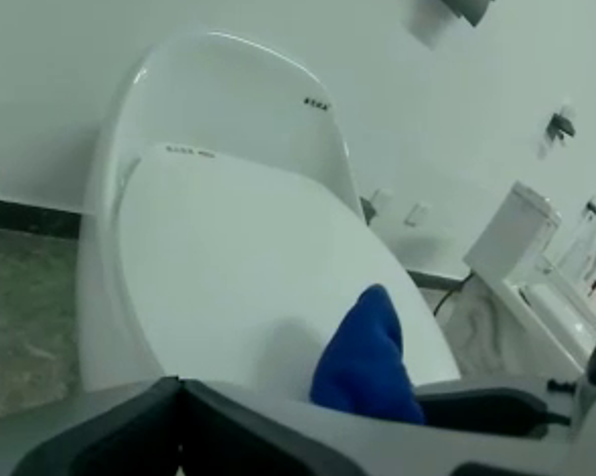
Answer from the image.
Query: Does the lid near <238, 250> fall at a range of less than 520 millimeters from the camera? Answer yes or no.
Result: yes
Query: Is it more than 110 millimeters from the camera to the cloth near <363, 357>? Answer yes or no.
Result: yes
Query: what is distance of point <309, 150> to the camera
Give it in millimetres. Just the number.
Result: 533
